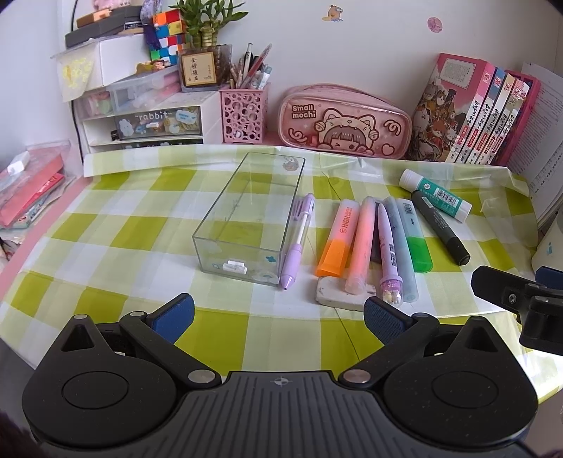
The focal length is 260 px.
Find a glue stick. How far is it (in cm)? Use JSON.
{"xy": [434, 193], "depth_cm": 31.8}
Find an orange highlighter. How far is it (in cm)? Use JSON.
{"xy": [337, 240], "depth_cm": 25.5}
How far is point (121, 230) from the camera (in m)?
0.270
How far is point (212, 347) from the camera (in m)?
0.183
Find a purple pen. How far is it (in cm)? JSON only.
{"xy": [297, 240], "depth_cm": 26.1}
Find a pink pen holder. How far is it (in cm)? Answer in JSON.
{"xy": [242, 112], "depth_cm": 40.8}
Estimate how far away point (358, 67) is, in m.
0.391
